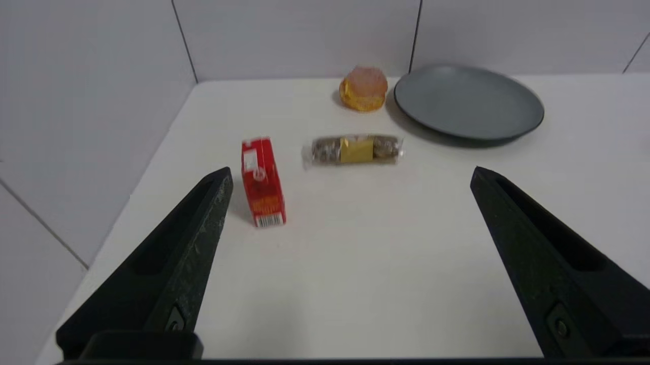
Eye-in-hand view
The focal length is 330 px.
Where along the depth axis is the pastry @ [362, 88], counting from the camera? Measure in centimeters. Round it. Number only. 50
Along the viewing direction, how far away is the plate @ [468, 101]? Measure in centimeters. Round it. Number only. 53
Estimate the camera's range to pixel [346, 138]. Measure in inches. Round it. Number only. 17
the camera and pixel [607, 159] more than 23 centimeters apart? yes
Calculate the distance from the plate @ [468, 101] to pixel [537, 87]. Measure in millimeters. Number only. 142
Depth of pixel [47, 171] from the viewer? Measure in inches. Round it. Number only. 11
